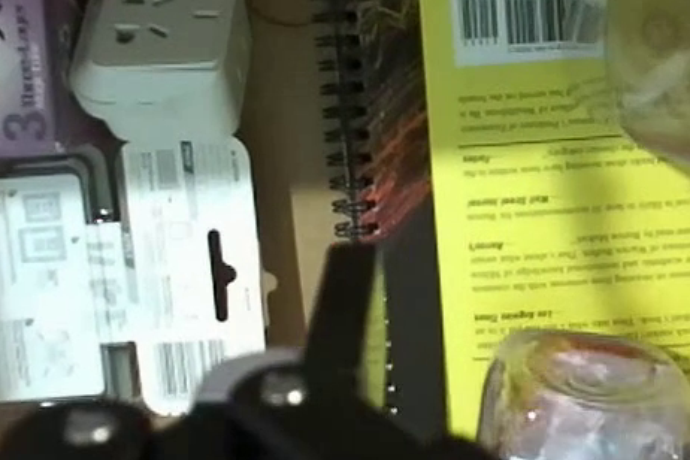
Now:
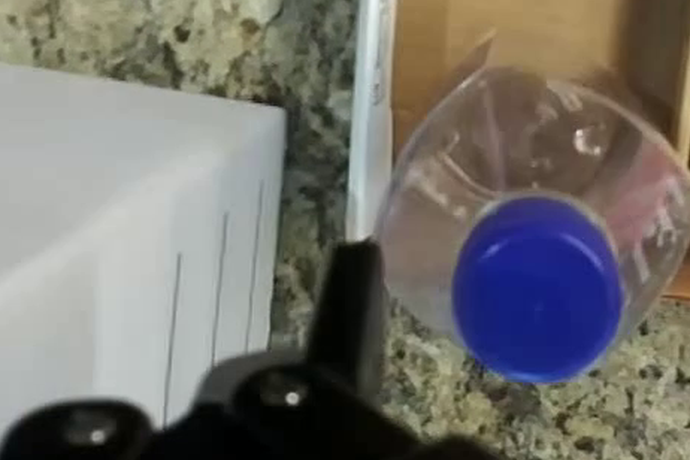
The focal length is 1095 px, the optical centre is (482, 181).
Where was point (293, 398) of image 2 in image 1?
on the gripper
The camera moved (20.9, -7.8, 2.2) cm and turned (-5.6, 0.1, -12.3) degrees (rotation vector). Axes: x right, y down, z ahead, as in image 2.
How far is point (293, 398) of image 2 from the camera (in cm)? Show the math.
In image 1: it moves with the camera, so can't triangulate
Depth by eye ~ 11.4 cm
